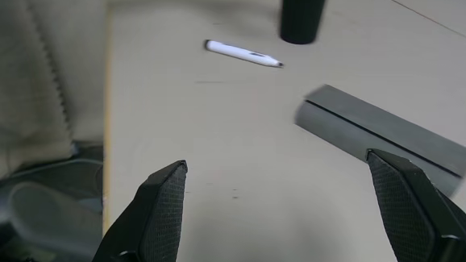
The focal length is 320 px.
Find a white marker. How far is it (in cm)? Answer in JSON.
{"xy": [219, 47], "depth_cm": 43.2}
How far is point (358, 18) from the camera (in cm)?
58.1
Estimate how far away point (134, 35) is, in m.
0.456
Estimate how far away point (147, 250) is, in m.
0.084
